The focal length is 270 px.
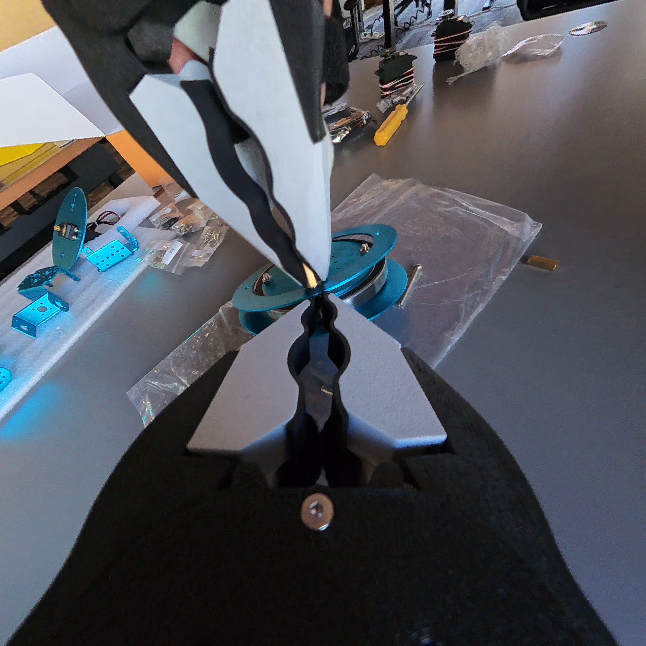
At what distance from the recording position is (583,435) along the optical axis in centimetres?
12.7

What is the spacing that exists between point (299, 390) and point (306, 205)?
75 millimetres

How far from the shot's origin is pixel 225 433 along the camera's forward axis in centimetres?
6.7

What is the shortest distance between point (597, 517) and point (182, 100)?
0.756 ft

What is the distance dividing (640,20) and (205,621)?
0.614 metres

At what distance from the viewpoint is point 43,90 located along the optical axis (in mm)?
374

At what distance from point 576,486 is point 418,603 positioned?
5.07 inches

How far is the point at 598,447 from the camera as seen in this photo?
0.406ft

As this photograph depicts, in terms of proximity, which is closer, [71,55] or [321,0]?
[321,0]

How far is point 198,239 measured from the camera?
333 millimetres

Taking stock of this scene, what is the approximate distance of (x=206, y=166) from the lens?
0.112m

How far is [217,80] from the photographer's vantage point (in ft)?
0.298

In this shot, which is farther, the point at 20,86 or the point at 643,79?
the point at 20,86

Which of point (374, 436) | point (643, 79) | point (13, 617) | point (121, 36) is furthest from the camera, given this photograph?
point (643, 79)

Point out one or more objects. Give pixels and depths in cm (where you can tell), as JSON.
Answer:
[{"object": "long screw", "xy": [409, 285]}, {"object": "loose brass standoff", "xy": [540, 262], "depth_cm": 17.8}, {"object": "yellow screwdriver", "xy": [389, 126], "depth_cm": 31.9}, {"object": "clear plastic bag", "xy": [454, 227]}]

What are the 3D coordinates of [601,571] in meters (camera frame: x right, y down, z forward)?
(0.107, 0.095, 0.104)

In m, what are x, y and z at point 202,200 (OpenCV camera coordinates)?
(-0.055, -0.055, 0.123)

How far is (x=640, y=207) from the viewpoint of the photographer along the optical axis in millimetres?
183
